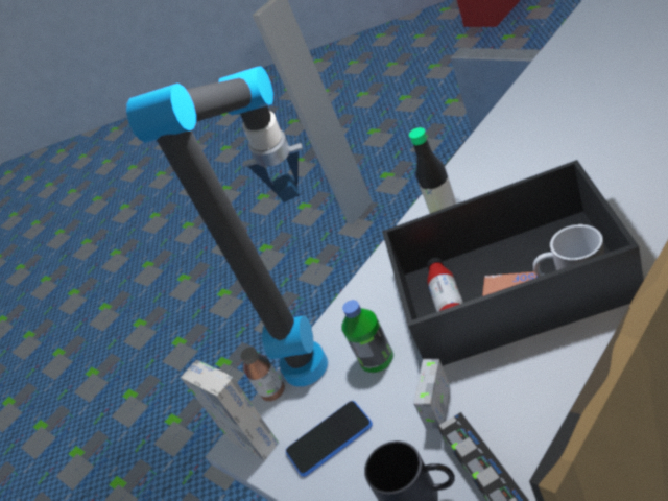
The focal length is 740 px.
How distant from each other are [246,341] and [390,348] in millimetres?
1674

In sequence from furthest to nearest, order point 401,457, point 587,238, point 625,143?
1. point 625,143
2. point 587,238
3. point 401,457

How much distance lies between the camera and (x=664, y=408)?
662 mm

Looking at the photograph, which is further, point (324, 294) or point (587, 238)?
point (324, 294)

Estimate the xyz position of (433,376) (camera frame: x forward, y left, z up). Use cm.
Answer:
(118.5, -15.8, -20.0)

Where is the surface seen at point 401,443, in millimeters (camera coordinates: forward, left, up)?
(1091, -98, -282)

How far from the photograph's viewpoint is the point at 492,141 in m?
1.706

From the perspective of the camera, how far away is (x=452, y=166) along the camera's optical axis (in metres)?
1.690

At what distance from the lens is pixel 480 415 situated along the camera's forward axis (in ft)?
3.888

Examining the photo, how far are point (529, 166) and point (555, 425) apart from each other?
64.8cm

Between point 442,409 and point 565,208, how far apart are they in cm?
48.3

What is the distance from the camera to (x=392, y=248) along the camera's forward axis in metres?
1.410

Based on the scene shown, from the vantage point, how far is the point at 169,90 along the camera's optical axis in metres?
1.026

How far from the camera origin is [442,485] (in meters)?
1.090

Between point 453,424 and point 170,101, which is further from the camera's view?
point 453,424

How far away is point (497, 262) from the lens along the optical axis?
4.642ft

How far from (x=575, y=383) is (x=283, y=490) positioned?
49.7cm
